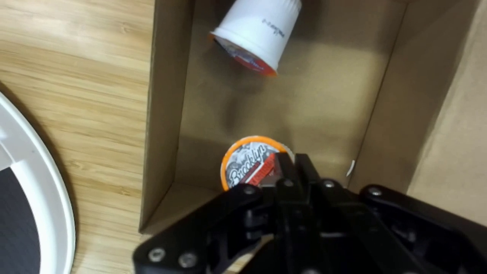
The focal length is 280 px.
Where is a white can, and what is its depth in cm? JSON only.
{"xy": [252, 31], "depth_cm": 15.2}
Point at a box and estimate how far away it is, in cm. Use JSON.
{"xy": [373, 101], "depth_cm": 20.8}
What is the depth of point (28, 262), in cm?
23.9
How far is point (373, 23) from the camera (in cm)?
19.2
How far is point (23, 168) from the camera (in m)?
0.207
